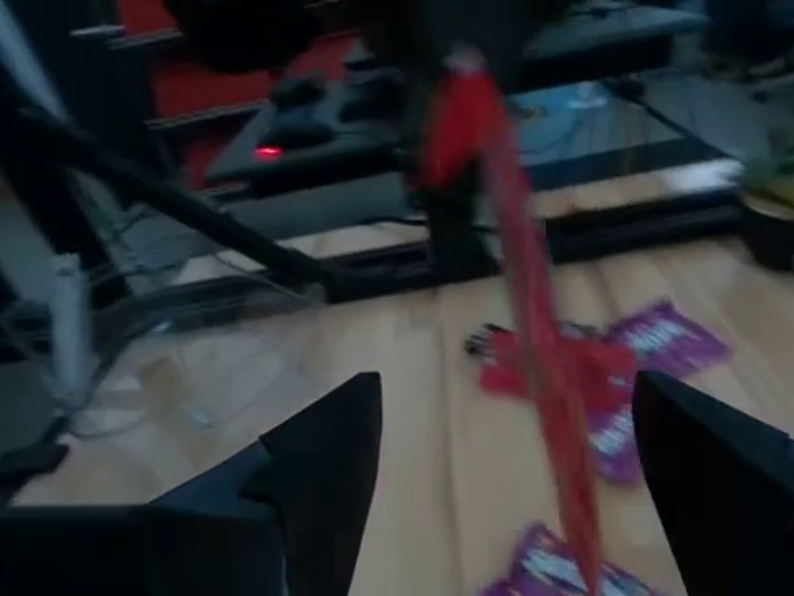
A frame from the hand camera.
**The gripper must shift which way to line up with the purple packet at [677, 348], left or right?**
Right, no doubt.

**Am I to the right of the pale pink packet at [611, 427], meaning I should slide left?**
no

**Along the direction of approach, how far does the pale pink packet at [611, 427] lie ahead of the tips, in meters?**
Roughly 0.206 meters.

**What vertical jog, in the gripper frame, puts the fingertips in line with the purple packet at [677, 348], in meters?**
Go 0.121 meters down.

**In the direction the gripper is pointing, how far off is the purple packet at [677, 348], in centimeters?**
27.3 centimeters.

